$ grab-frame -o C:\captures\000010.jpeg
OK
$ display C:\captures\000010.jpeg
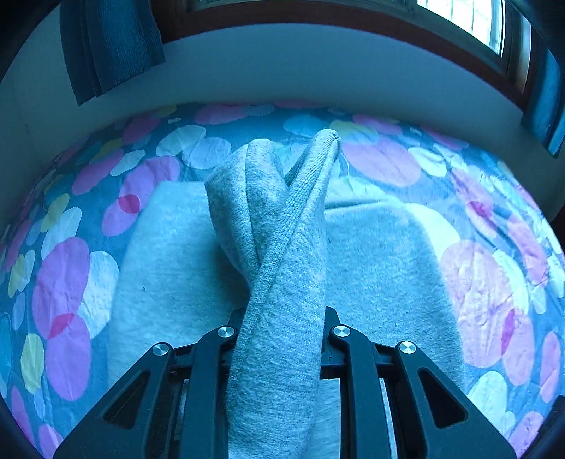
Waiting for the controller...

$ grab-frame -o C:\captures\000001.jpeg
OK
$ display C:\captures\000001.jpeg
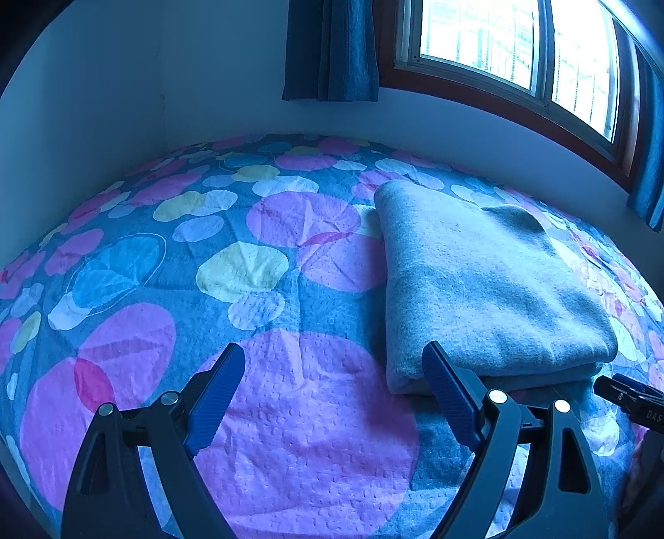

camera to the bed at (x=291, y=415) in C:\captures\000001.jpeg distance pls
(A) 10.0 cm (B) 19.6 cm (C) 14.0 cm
(C)
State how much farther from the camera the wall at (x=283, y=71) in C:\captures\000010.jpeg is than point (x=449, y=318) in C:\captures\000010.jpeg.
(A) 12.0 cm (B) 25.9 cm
(B)
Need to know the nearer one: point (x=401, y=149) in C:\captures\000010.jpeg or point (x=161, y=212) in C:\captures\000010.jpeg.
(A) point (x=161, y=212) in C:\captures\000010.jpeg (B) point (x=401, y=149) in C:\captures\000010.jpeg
(A)
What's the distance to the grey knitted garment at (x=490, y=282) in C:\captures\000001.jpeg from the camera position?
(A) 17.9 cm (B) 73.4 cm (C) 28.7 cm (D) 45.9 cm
(A)
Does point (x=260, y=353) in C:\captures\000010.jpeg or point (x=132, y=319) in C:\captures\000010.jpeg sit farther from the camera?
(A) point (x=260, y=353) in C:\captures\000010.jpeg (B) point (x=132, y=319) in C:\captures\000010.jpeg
(B)
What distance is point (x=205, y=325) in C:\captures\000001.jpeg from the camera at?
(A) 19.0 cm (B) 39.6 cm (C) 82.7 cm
(A)
